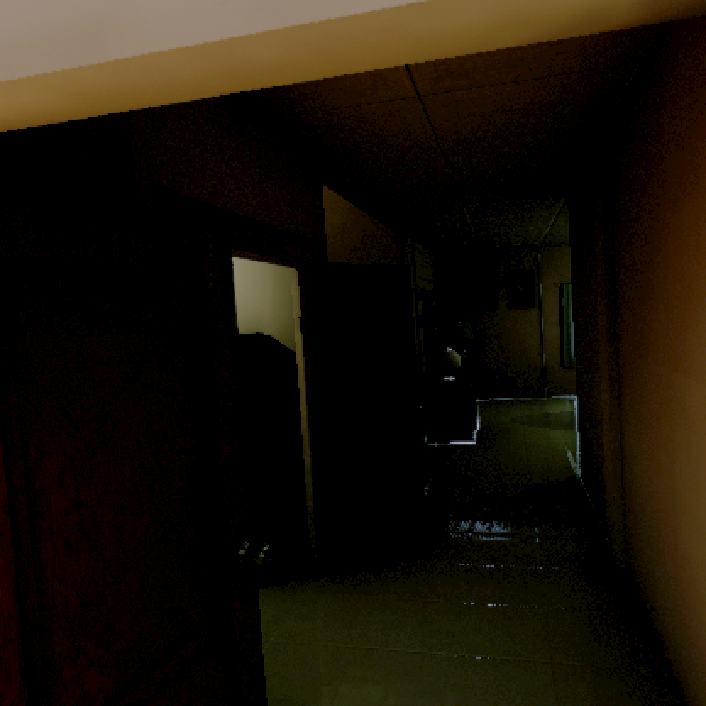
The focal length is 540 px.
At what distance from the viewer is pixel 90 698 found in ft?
4.53

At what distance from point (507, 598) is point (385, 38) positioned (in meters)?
3.31

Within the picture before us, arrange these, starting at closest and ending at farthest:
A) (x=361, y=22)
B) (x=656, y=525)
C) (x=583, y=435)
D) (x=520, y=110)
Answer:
(x=361, y=22), (x=656, y=525), (x=520, y=110), (x=583, y=435)

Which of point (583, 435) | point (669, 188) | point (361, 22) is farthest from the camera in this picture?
point (583, 435)

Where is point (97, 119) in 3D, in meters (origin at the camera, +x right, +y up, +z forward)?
(-0.82, 0.76, 1.80)

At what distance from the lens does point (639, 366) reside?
8.73ft

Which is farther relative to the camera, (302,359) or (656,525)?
(302,359)

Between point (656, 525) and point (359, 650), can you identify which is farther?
point (359, 650)

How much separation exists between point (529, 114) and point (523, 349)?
302 inches

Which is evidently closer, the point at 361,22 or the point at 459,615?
the point at 361,22

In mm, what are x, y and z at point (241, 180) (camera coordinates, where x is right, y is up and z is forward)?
(-530, 842, 2652)

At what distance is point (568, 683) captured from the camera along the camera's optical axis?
249 centimetres

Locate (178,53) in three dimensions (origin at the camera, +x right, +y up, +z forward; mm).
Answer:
(-222, 389, 708)

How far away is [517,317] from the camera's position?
1008 cm

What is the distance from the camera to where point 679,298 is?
1970 mm

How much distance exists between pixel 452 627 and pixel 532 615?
18.4 inches

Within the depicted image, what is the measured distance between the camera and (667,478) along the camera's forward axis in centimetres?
226

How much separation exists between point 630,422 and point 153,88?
291 cm

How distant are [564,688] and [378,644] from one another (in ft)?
3.14

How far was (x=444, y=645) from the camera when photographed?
2861mm

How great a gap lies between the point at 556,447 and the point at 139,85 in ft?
21.5

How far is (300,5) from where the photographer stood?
65cm

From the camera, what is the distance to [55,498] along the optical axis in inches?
51.5
